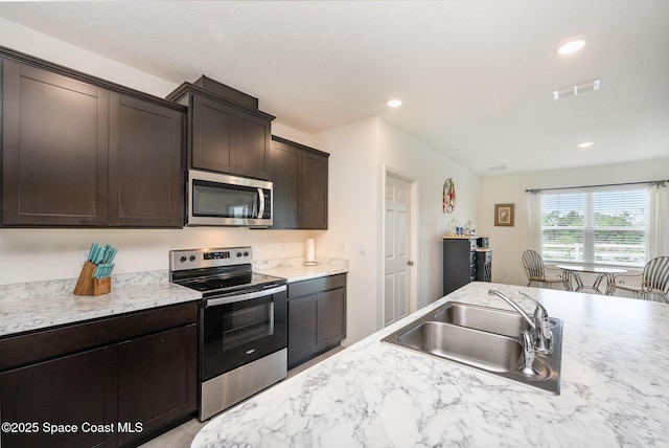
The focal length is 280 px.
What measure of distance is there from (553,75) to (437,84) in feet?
2.94

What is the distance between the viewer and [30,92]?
154 centimetres

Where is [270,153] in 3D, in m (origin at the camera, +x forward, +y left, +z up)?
(2.67, 0.62, 0.68)

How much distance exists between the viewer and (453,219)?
5.09 m

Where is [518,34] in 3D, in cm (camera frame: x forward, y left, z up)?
(174, -117, 120)

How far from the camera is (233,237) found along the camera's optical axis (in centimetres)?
281

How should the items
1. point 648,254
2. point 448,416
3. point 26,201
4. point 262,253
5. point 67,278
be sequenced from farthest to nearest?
point 648,254, point 262,253, point 67,278, point 26,201, point 448,416

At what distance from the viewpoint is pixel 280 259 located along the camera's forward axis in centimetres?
325

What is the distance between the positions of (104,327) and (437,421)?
5.76 feet

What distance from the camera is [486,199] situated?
648cm

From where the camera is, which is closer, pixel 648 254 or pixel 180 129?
pixel 180 129

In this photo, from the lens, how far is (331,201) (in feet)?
11.1

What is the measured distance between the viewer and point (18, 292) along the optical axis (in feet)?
5.57

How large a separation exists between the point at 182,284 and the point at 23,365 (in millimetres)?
990

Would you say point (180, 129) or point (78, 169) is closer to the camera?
point (78, 169)

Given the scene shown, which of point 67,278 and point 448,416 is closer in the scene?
point 448,416

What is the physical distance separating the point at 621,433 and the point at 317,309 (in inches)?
91.5

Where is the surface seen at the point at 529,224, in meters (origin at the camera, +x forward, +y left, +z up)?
(5.91, -4.19, -0.01)

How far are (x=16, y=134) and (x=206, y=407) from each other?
200cm

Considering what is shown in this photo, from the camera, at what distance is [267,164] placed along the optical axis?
260 cm

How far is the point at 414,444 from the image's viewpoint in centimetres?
63

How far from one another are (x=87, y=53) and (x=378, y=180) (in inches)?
102

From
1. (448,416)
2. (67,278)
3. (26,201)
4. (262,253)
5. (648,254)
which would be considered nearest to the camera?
(448,416)
